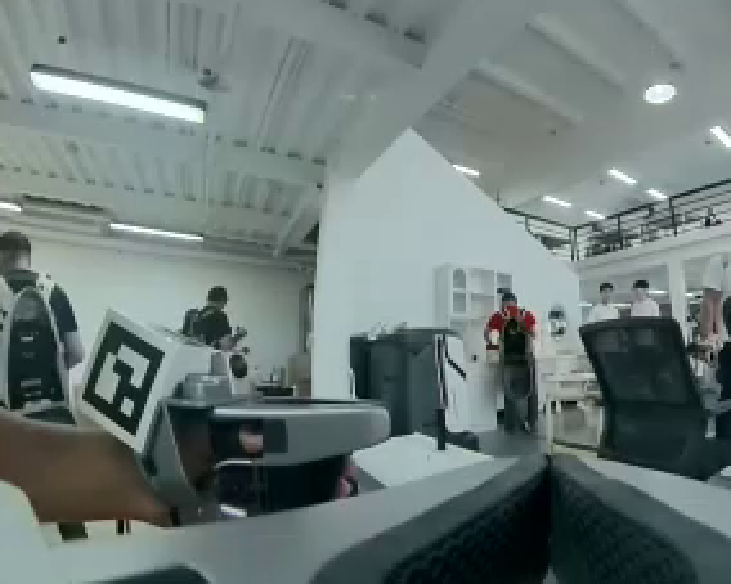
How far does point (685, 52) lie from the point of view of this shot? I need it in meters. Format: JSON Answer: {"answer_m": 3.971}
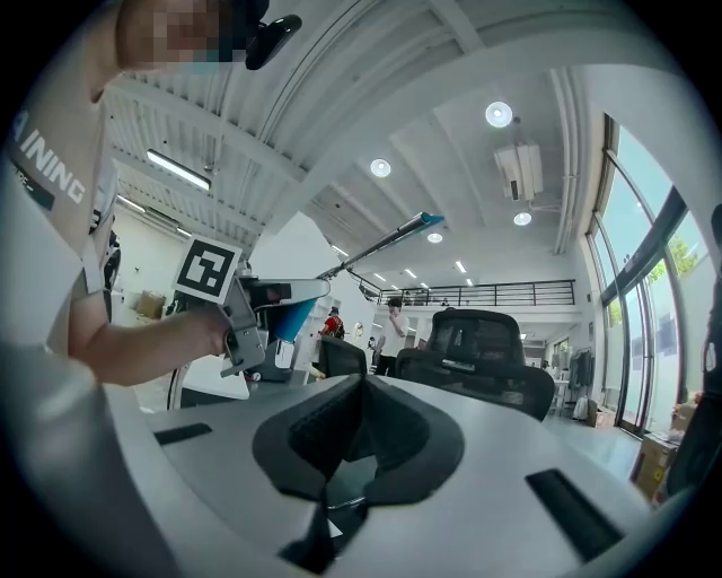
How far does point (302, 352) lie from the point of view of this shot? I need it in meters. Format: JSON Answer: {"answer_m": 3.523}
